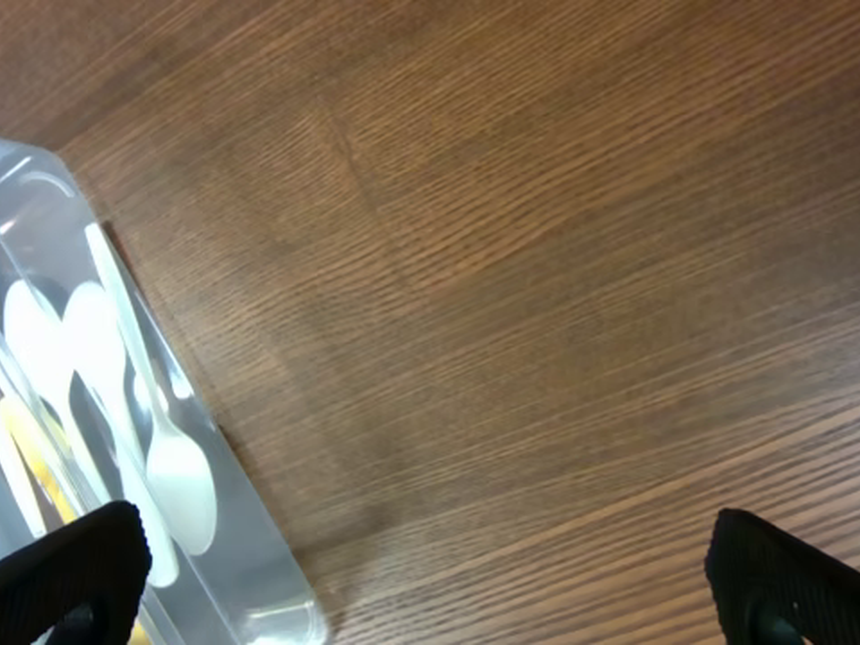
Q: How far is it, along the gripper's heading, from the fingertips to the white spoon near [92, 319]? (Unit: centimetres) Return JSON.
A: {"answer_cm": 19.0}
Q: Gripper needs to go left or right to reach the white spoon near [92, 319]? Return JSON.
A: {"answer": "left"}
